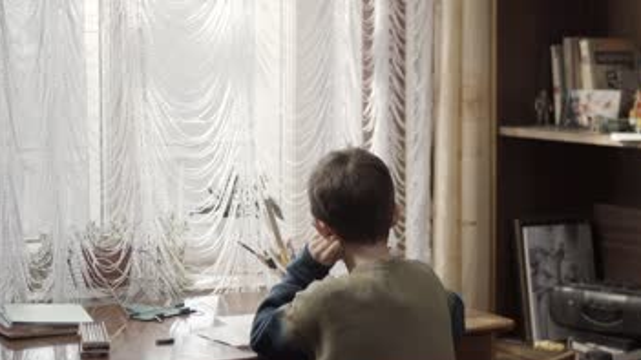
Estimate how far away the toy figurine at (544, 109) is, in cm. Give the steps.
Endpoints: (543, 88), (543, 125)
True size ≈ 9.2 cm
Size in the image = 125 - 88 = 37 px
Focal length ≈ 1340 px
Depth = focal length · true size / size in the image = 1340 · 9.2 / 37 = 333.2 cm
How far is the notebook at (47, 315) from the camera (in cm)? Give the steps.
Endpoints: (2, 313), (88, 313)
True size ≈ 18.2 cm
Size in the image = 88 - 2 = 86 px
Depth = focal length · true size / size in the image = 1340 · 18.2 / 86 = 283.6 cm
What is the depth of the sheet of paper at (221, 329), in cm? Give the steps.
Endpoints: (195, 332), (250, 340)
True size ≈ 11.3 cm
Size in the image = √((250 - 195)² + (340 - 332)²) = 56 px
Depth = focal length · true size / size in the image = 1340 · 11.3 / 56 = 270.4 cm
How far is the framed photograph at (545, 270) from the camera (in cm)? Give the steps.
Endpoints: (552, 221), (562, 340)
True size ≈ 30.5 cm
Size in the image = √((562 - 552)² + (340 - 221)²) = 119 px
Depth = focal length · true size / size in the image = 1340 · 30.5 / 119 = 343.4 cm
